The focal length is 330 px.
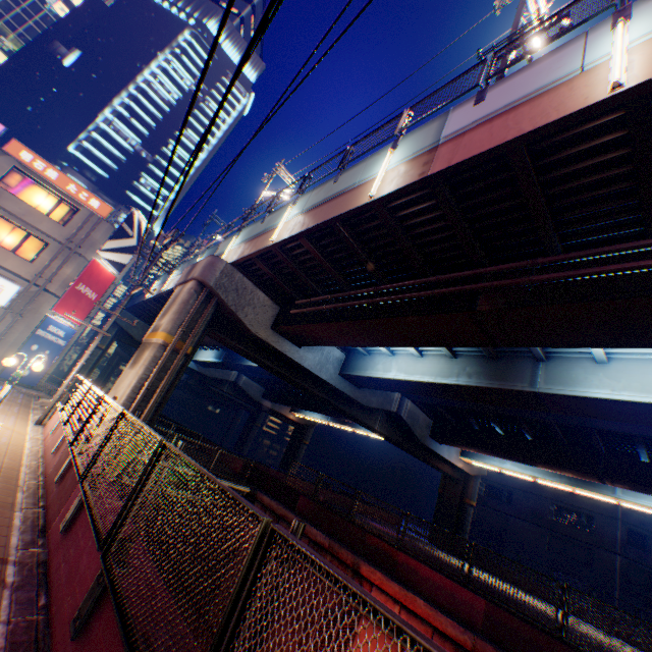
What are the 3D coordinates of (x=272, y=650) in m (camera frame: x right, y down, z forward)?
(-2.11, 12.83, 12.89)

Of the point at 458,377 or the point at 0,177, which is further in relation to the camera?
the point at 0,177

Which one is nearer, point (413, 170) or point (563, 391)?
point (413, 170)

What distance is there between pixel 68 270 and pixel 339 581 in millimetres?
26146

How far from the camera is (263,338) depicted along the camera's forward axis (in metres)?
16.5

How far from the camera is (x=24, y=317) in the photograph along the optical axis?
64.4ft

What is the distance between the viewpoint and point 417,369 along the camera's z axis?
16.0 m

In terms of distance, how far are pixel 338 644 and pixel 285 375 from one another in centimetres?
1153

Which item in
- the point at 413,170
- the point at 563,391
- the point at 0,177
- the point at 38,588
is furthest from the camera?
the point at 0,177

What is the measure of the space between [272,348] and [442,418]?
1597cm

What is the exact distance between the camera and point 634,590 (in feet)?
95.5

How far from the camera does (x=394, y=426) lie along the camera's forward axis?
25.3 meters

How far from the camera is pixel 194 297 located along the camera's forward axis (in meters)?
14.8

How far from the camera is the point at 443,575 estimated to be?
10555 millimetres

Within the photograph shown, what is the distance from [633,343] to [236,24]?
9136 cm

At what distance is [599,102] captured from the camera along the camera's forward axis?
17.3 feet

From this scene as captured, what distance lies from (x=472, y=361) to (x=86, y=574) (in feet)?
45.9

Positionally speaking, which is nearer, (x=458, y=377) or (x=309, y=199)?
(x=309, y=199)

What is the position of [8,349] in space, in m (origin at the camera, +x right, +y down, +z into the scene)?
(-18.62, 1.40, 19.12)

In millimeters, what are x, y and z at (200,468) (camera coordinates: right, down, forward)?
(-1097, 1239, 2842)

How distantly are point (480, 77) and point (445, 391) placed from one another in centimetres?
1204

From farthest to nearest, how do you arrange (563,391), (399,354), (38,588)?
(399,354) → (563,391) → (38,588)

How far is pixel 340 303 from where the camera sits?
13023mm
